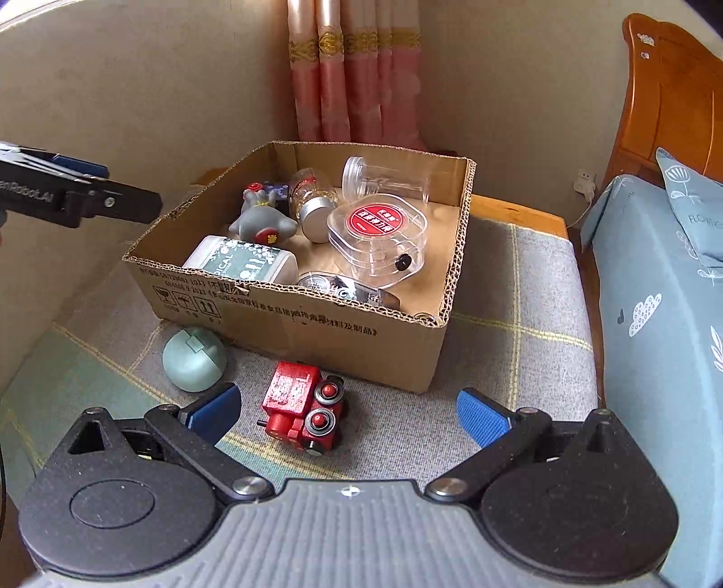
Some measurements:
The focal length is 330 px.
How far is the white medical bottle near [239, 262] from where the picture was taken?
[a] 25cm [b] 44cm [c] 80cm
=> [a] 25cm
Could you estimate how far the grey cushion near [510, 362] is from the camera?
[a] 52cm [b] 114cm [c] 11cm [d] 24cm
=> [d] 24cm
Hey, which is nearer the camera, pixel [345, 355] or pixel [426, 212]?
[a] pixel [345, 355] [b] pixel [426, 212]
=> [a] pixel [345, 355]
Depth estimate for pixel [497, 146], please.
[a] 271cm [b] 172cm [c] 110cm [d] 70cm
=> [c] 110cm
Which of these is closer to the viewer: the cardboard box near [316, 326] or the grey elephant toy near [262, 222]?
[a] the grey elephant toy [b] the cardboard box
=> [b] the cardboard box
